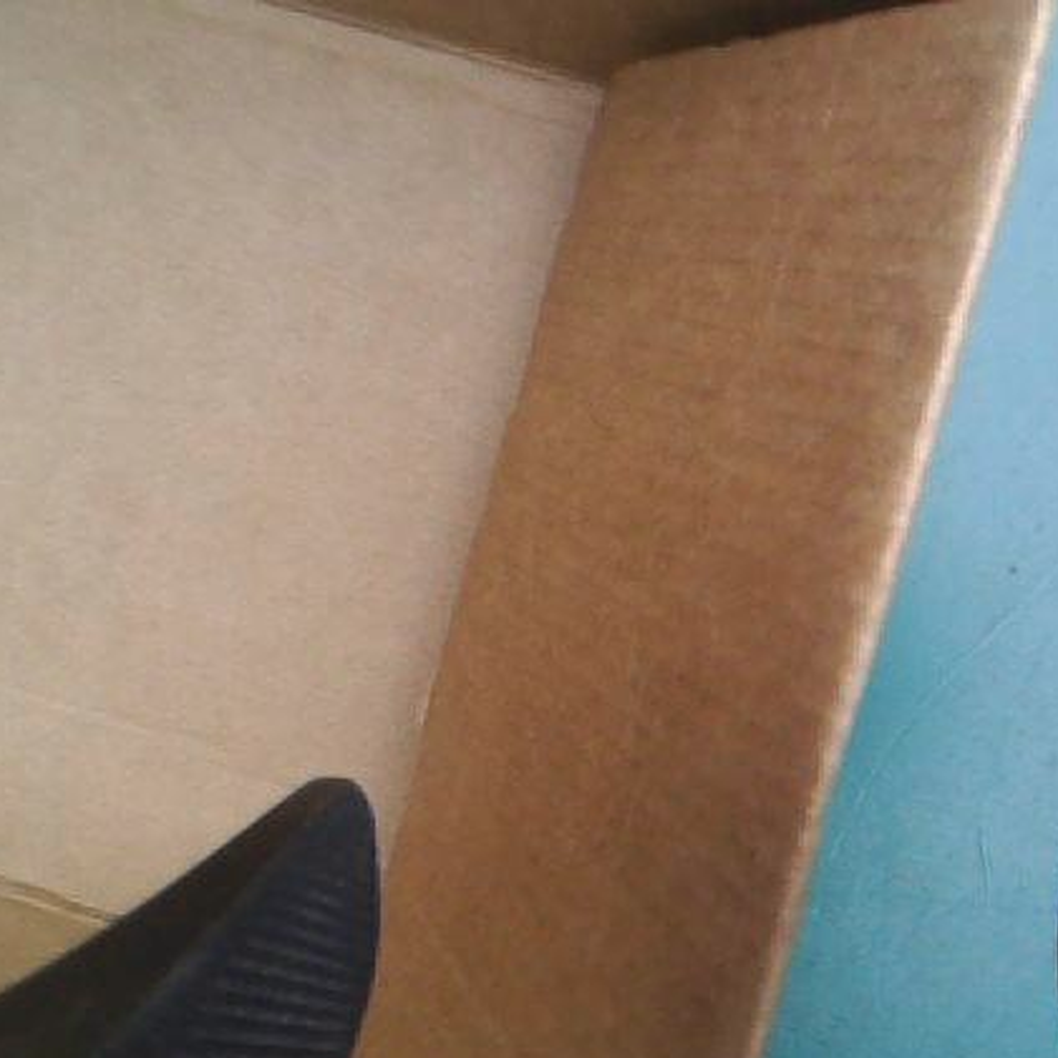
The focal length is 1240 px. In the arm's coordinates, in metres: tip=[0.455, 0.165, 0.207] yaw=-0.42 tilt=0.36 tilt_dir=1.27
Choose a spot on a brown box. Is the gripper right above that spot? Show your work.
Brown box: pixel (421, 416)
Spot straight below the gripper: (740, 707)
Offset right in the image: about -0.063 m
Offset up in the image: about 0.055 m
Image right, in the arm's axes = (cos(yaw), sin(yaw)) = (cos(-0.42), sin(-0.42)) = (0.913, -0.408)
Image up, in the arm's axes = (-sin(yaw), cos(yaw)) = (0.408, 0.913)
Move = offset right * image right + offset up * image up = -0.063 * (0.913, -0.408) + 0.055 * (0.408, 0.913) = (-0.035, 0.076) m
Target = tip + move = (0.455, 0.165) + (-0.035, 0.076) = (0.420, 0.241) m
Length of the move = sqrt((-0.035)^2 + 0.076^2) = 0.084 m
Lined up (within 0.02 m)? 0.084 >= 0.02, so no
